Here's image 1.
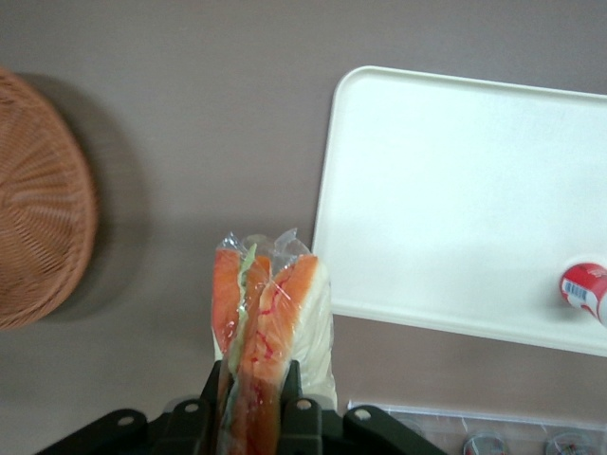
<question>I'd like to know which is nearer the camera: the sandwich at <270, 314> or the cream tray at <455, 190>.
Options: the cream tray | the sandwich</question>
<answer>the sandwich</answer>
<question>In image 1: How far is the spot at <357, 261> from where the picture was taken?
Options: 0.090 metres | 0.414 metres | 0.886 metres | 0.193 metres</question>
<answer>0.414 metres</answer>
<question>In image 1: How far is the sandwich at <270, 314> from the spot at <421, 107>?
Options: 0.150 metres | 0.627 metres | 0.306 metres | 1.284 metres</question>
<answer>0.306 metres</answer>
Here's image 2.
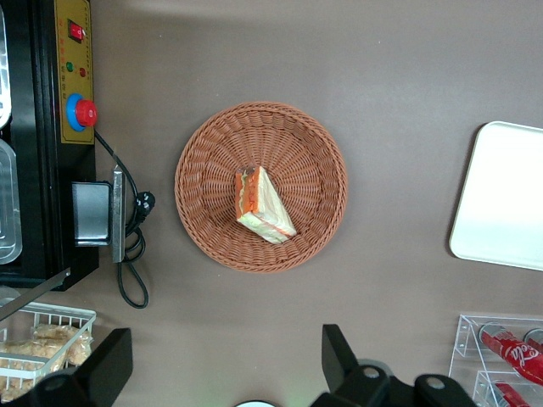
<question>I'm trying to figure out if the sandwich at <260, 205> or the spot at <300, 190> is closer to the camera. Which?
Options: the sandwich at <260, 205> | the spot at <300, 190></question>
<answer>the sandwich at <260, 205></answer>
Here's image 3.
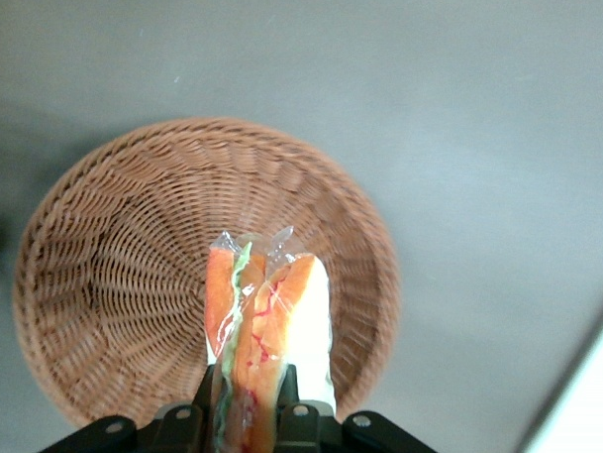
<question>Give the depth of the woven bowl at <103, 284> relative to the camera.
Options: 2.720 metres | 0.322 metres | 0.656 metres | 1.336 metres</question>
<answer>0.322 metres</answer>
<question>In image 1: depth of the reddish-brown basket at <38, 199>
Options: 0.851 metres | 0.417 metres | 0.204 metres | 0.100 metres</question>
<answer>0.417 metres</answer>
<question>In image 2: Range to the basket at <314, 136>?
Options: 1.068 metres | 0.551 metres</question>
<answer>0.551 metres</answer>
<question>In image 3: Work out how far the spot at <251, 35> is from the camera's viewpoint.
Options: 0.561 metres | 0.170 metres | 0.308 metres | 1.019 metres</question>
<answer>0.308 metres</answer>
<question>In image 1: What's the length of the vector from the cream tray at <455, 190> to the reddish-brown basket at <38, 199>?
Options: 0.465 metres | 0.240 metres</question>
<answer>0.465 metres</answer>
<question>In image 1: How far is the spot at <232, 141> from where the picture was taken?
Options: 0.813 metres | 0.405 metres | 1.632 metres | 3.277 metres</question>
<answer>0.405 metres</answer>
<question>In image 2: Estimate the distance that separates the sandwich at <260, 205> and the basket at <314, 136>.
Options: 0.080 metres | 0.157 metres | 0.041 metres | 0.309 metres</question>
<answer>0.157 metres</answer>
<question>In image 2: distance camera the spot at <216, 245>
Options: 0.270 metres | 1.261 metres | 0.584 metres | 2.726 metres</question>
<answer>0.584 metres</answer>
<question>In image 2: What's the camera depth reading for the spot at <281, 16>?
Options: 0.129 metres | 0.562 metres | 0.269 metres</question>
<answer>0.562 metres</answer>
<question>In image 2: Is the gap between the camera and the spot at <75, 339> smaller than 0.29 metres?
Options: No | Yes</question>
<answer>No</answer>
